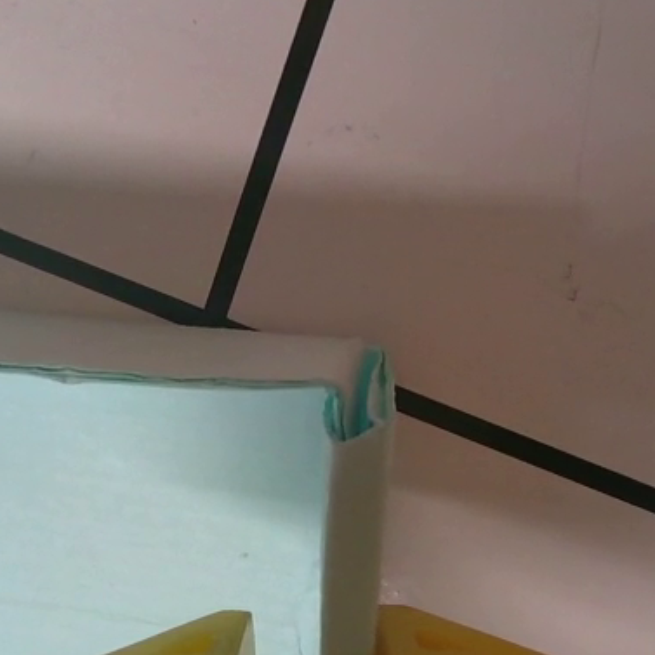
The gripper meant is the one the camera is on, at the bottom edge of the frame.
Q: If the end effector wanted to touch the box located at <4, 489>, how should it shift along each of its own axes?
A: left 5.3 cm; up 0.5 cm; forward 3.0 cm
